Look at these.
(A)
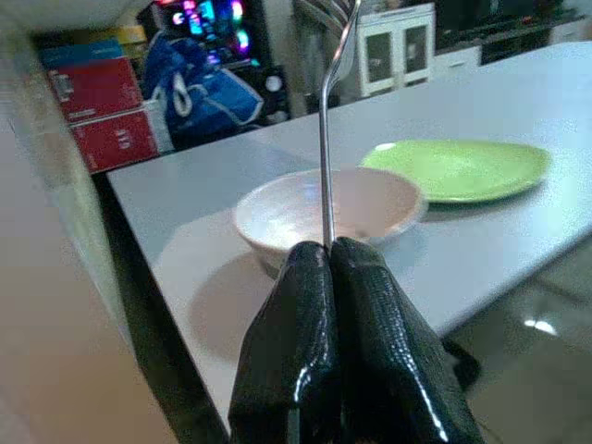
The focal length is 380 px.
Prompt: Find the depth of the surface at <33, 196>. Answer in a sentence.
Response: Relative to the camera, the surface at <33, 196> sits at a depth of 10.1 in.

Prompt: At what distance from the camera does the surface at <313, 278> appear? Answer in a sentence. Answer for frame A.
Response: The estimated depth of the surface at <313, 278> from the camera is 2.9 in.

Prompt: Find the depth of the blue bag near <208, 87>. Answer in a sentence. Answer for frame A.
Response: The blue bag near <208, 87> is at a depth of 35.7 in.

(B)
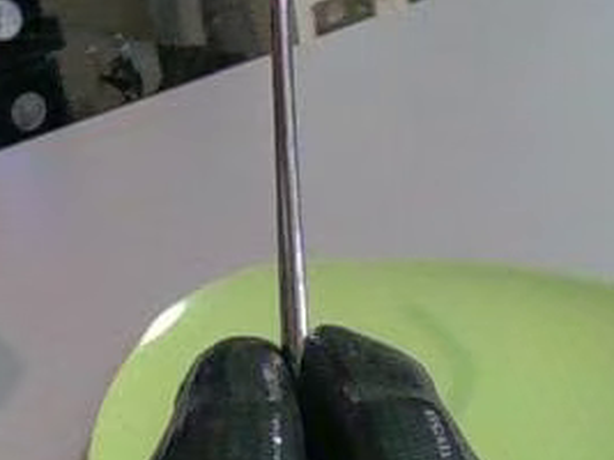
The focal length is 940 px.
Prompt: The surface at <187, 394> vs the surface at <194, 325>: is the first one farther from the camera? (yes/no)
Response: no

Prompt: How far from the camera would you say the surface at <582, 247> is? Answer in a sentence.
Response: Along the camera's viewing axis, the surface at <582, 247> is 17.6 in out.

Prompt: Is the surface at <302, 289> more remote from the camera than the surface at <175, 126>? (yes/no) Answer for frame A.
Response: no

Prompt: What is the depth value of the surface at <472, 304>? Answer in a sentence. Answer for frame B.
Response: The estimated depth of the surface at <472, 304> from the camera is 15.7 in.

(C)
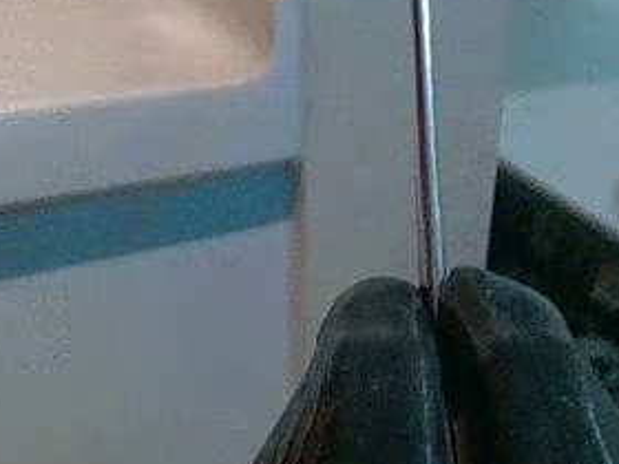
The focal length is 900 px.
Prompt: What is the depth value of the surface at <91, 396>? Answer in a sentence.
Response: In this image, the depth of the surface at <91, 396> is roughly 15.3 in.

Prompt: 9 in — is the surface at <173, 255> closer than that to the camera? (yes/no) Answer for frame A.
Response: no

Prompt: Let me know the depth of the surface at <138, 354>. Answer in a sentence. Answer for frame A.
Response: The distance between the lens and the surface at <138, 354> is 14.8 in.

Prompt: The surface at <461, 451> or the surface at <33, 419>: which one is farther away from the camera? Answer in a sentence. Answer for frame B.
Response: Given the surface at <461, 451> and the surface at <33, 419>, the farther one from the lens is the surface at <33, 419>.

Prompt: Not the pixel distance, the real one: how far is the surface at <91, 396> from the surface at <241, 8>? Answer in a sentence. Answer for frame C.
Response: The Euclidean distance from the surface at <91, 396> to the surface at <241, 8> measures 6.9 in.

